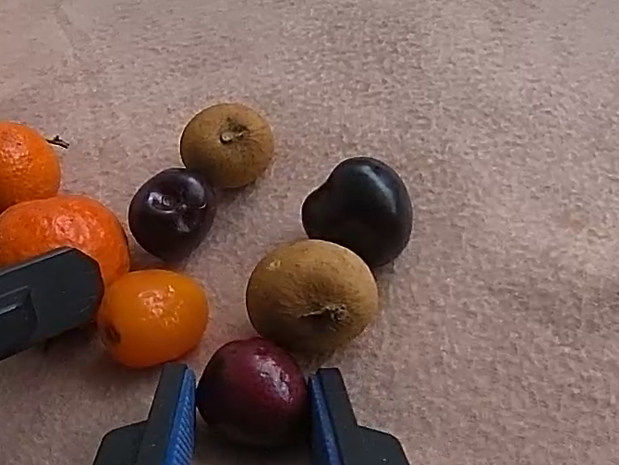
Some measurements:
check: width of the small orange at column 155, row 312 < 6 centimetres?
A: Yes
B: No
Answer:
A: Yes
